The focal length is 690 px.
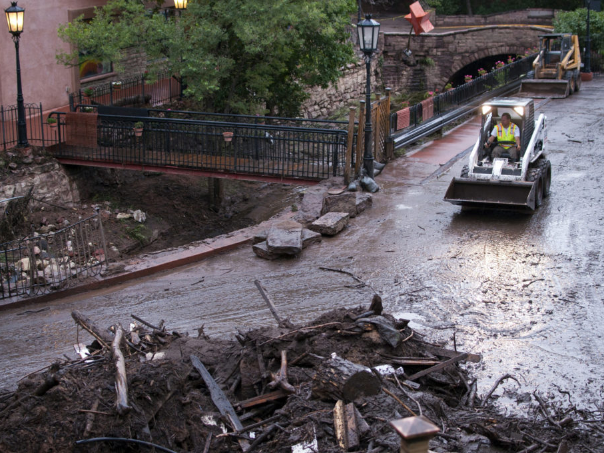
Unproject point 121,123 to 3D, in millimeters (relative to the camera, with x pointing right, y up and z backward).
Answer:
(-4487, 2558, -17210)

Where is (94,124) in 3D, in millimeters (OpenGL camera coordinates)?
(-5236, 2576, -17437)

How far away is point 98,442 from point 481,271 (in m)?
6.81

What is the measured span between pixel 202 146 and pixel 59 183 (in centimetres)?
406

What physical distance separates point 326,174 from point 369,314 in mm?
8145

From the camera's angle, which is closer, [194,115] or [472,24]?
[194,115]

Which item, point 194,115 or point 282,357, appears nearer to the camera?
point 282,357

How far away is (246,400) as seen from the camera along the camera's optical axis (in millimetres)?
6987

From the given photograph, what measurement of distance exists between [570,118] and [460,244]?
1167 centimetres

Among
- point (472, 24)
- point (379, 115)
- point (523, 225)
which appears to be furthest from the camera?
point (472, 24)

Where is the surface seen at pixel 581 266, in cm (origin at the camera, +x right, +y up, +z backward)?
(444, -64, -1108)

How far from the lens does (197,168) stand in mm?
16384

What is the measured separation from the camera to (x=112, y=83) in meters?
22.3

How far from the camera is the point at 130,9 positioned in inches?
716

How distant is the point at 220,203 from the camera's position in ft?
64.6

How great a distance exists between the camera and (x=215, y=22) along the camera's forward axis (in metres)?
18.3

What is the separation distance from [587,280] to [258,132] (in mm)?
8338

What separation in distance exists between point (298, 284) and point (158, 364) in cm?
414

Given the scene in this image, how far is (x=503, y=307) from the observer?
9776 millimetres

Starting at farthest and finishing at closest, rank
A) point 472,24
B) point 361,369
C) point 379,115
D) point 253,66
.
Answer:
1. point 472,24
2. point 253,66
3. point 379,115
4. point 361,369

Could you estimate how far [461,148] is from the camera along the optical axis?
62.3 feet

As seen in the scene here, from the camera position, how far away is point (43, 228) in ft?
52.2

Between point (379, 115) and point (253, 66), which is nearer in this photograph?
point (379, 115)
